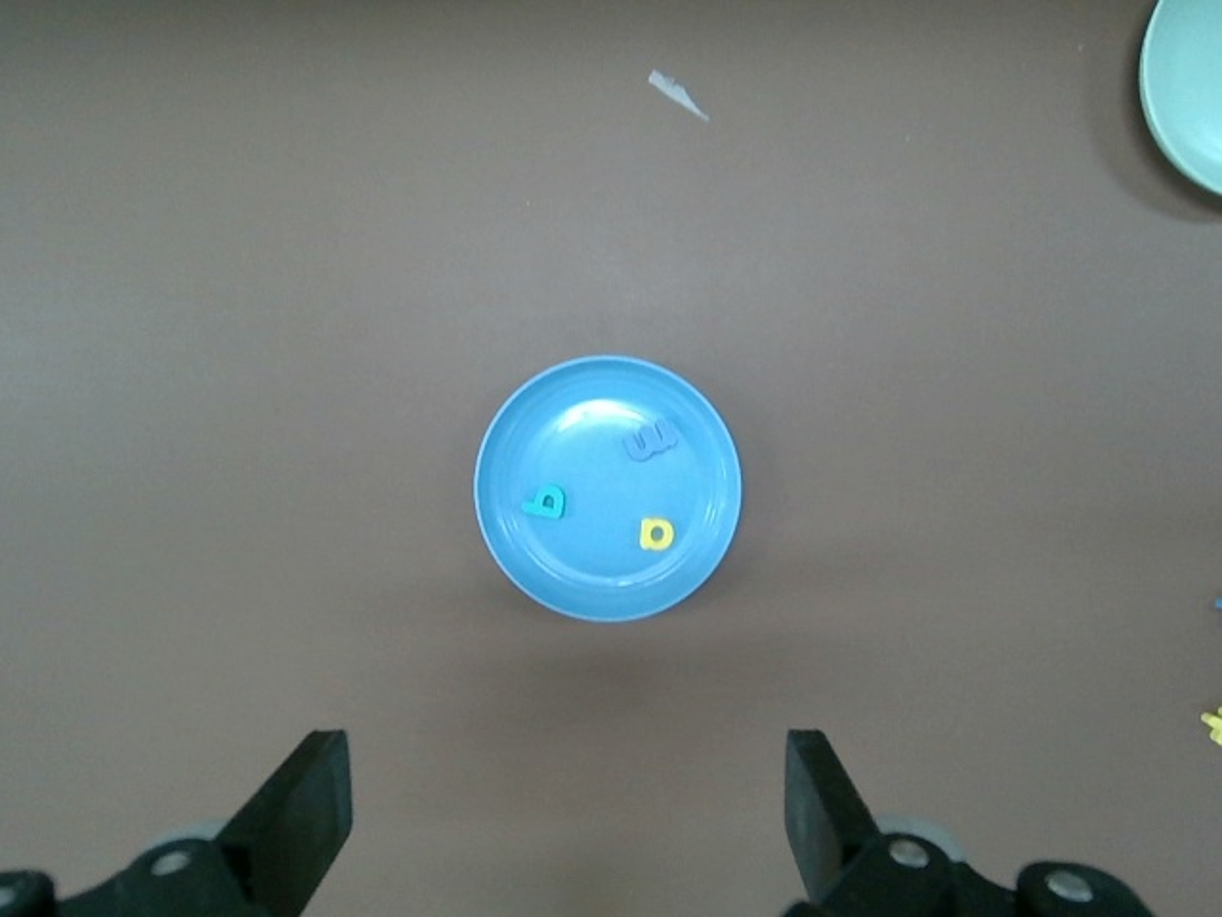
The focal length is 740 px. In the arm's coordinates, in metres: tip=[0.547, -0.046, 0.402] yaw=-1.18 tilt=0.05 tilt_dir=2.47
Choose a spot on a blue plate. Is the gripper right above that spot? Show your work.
Blue plate: pixel (608, 478)
Spot straight below the gripper: (627, 488)
Offset right in the picture ~ -0.015 m
Offset up in the picture ~ 0.007 m
Picture right, in the arm's axes = (cos(yaw), sin(yaw)) = (cos(-1.18), sin(-1.18)) = (0.381, -0.925)
Picture up, in the arm's axes = (-sin(yaw), cos(yaw)) = (0.925, 0.381)
Move = offset right * picture right + offset up * picture up = -0.015 * (0.381, -0.925) + 0.007 * (0.925, 0.381) = (0.001, 0.017) m
Target = tip + move = (0.547, -0.046) + (0.001, 0.017) = (0.548, -0.029) m
Distance to move = sqrt(0.001**2 + 0.017**2) = 0.017 m
Lined up (within 0.02 m)? 0.017 < 0.02, so yes
